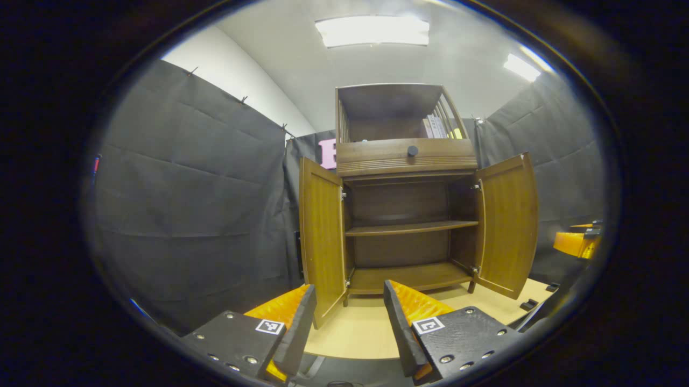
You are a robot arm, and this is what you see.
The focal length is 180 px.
1. Pixel (438, 291) is how far from the camera?
A) 945 mm
B) 1473 mm
C) 607 mm
C
2. what depth is pixel (490, 196) at
A) 462 mm
B) 308 mm
C) 693 mm
D) 1040 mm
A
3. What distance separates pixel (439, 258) from the camera?
A) 905 mm
B) 1318 mm
A
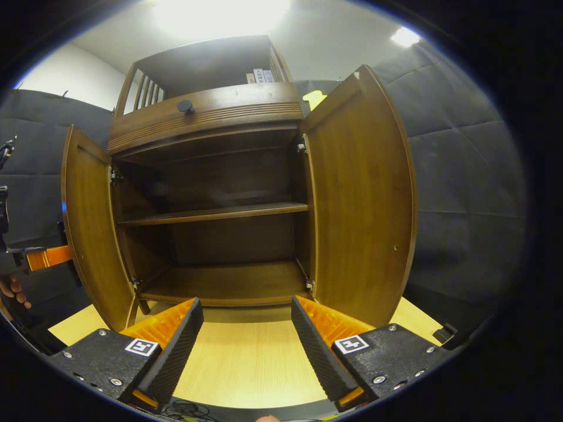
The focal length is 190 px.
4. The bare shelf at (215, 214) is how far from the camera?
A) 395 mm
B) 741 mm
A
5. what depth is the round black knob at (186, 106) at
A) 713 mm
B) 338 mm
B
6. What distance separates the wooden shoe cabinet at (215, 117) from the camera?
A) 740 mm
B) 384 mm
B
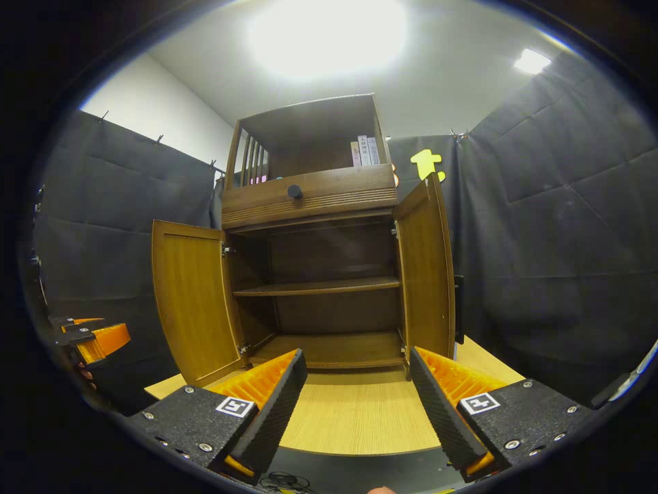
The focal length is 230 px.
7. The open shoe cabinet at (321, 274) is how far from the camera?
A) 3455 mm
B) 956 mm
C) 1818 mm
D) 503 mm
B
8. what depth is pixel (459, 291) at
A) 301 mm
B) 154 mm
A
9. What distance separates pixel (438, 158) from the camera?
A) 1255 mm
B) 716 mm
A
